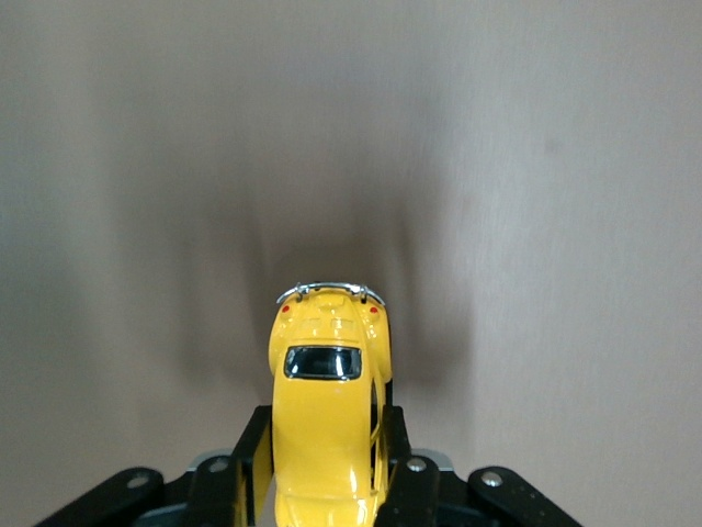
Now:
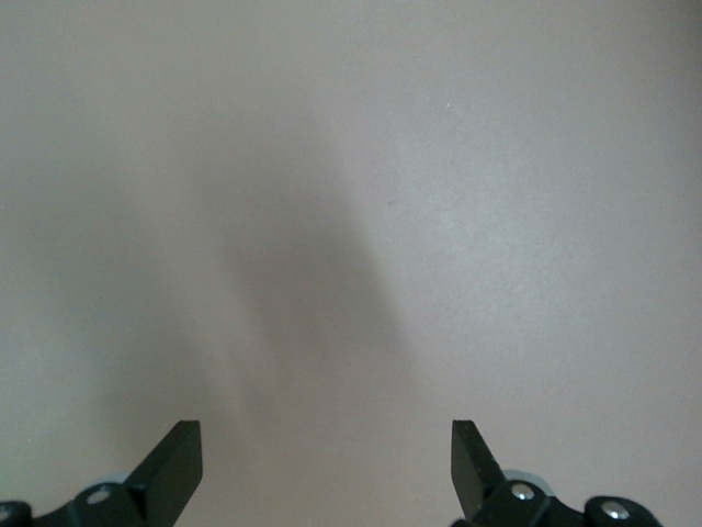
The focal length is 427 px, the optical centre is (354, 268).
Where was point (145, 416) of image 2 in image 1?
out of view
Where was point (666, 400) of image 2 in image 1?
out of view
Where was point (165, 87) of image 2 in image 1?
out of view
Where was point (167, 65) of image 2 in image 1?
out of view
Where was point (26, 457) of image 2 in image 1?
out of view
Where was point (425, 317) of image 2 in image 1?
[517, 441]
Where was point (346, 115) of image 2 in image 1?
out of view
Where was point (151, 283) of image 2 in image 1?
out of view
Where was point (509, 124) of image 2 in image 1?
out of view
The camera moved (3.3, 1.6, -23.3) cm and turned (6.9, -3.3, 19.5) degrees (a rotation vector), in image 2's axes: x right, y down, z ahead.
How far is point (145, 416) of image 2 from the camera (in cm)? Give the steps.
Same point in image 1: out of view, so can't triangulate
Estimated depth: about 42.7 cm
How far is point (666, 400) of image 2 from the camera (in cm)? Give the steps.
Same point in image 1: out of view, so can't triangulate
Estimated depth: about 37.5 cm
